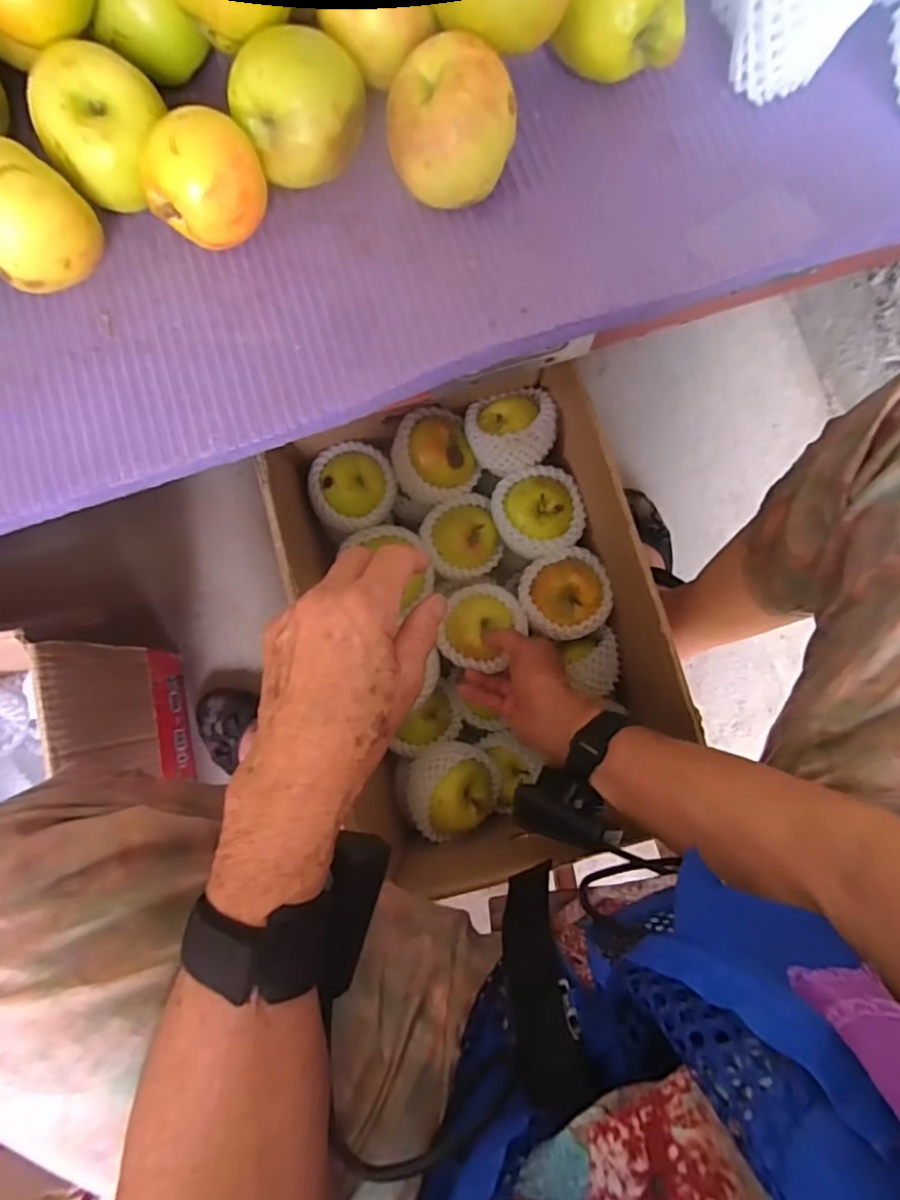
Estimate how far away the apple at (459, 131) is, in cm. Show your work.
Edge pixels: (451, 31), (451, 210)
True size ~ 8.6 cm
Apparent size = 210 - 31 = 179 px
Focal length ~ 610 px
Depth = focal length * true size / apparent size = 610 * 8.6 / 179 = 29.3 cm
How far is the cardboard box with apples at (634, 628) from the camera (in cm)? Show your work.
Edge pixels: (391, 411), (534, 862)
True size ~ 42.1 cm
Apparent size = sqrt((534 - 391)**2 + (862 - 411)**2) = 473 px
Depth = focal length * true size / apparent size = 610 * 42.1 / 473 = 54.3 cm
